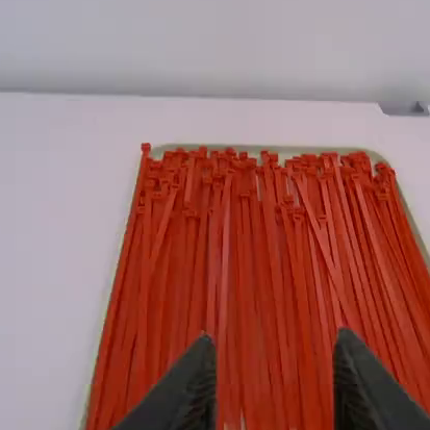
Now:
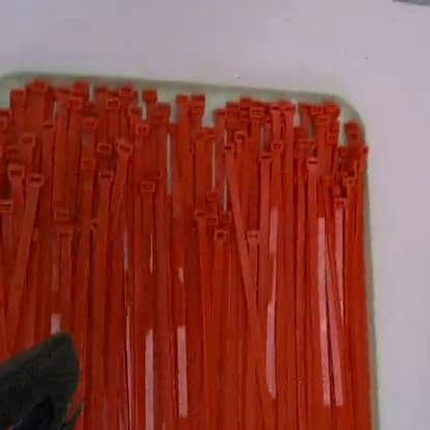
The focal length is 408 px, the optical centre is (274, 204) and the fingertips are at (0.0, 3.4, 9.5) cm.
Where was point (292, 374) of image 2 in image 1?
[367, 294]
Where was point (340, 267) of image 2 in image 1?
[394, 235]
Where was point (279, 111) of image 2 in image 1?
[328, 157]
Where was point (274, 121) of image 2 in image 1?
[325, 161]
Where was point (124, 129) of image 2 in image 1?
[228, 168]
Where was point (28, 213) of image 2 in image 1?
[169, 202]
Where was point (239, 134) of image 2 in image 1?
[303, 169]
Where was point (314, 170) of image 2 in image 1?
[358, 181]
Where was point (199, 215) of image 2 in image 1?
[282, 205]
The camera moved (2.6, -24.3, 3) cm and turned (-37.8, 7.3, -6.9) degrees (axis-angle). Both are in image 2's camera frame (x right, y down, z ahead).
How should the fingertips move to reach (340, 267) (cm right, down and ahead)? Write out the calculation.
Match in image 1: (394, 235)
Lens distortion: small
With the camera's turn undone = (394, 235) rotated by (37.8, -7.3, 6.9) degrees = (367, -46)
Shift in y = -46 - 267 = -313 px
Pixels from centre = -46 - 204 = -250 px
Depth = (focal length × move down - pixels from centre × move ahead) / shift = (408 × (-24.3) - (-250) × 3) / (-313) = (-9914.4 - (-750)) / (-313) = -9164.4 / (-313) = 29.3 cm
Right of the camera = (x - centre x) × depth / focal length = (340 - 274) × 29.3 / 408 = 4.7 cm
Down from the camera = (y - centre y) × depth / focal length = (267 - 204) × 29.3 / 408 = 4.5 cm
Offset = (right, down, depth) - fingertips = (4.7, 4.5, 29.3) - (0.0, 3.4, 9.5) = (4.7, 1.1, 19.8) cm
Between the fingers? no
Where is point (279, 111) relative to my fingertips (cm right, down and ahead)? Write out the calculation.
Match in image 1: (328, 157)
Lens distortion: small
With the camera's turn undone = (328, 157) rotated by (37.8, -7.3, 6.9) degrees = (312, -184)
Shift in y = -184 - 111 = -295 px
Pixels from centre = -184 - 204 = -388 px
Depth = (focal length × move down - pixels from centre × move ahead) / shift = (408 × (-24.3) - (-388) × 3) / (-295) = (-9914.4 - (-1164)) / (-295) = -8750.4 / (-295) = 29.7 cm
Right of the camera = (x - centre x) × depth / focal length = (279 - 274) × 29.7 / 408 = 0.4 cm
Down from the camera = (y - centre y) × depth / focal length = (111 - 204) × 29.7 / 408 = -6.8 cm
Offset = (right, down, depth) - fingertips = (0.4, -6.8, 29.7) - (0.0, 3.4, 9.5) = (0.4, -10.2, 20.2) cm
Between the fingers? no
